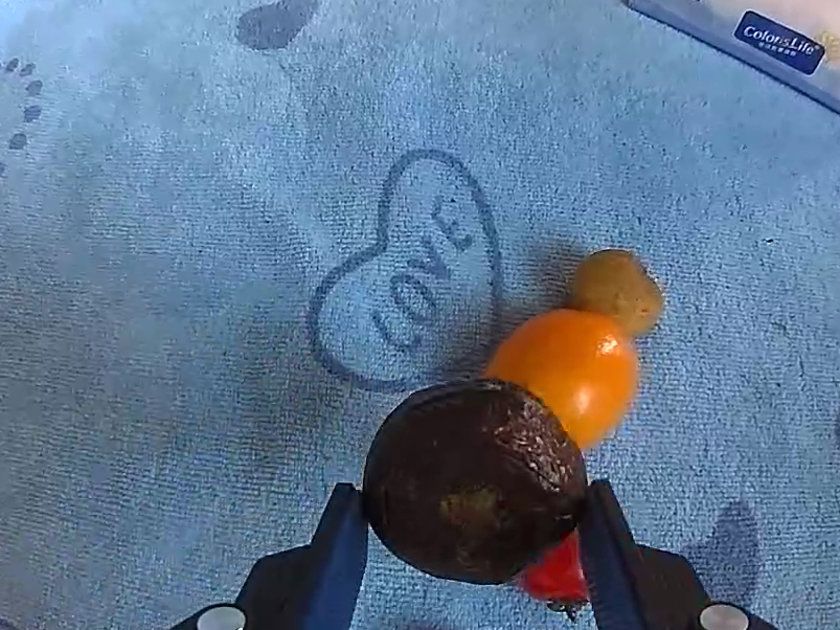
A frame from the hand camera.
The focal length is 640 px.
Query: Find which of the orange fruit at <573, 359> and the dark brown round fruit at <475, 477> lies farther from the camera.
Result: The orange fruit.
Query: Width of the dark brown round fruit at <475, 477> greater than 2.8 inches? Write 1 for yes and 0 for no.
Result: 0
